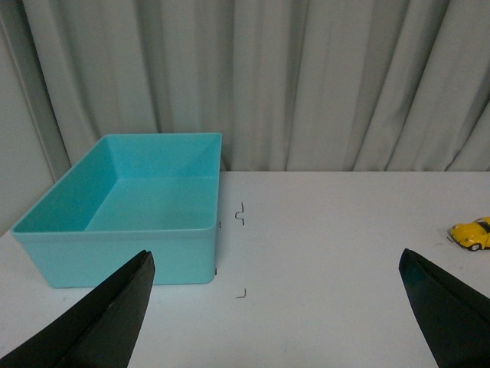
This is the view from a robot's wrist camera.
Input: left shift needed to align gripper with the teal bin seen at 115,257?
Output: Yes
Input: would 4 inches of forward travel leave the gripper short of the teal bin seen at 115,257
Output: Yes
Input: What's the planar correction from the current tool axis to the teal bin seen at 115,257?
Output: Left 6.7 inches and down 7.7 inches
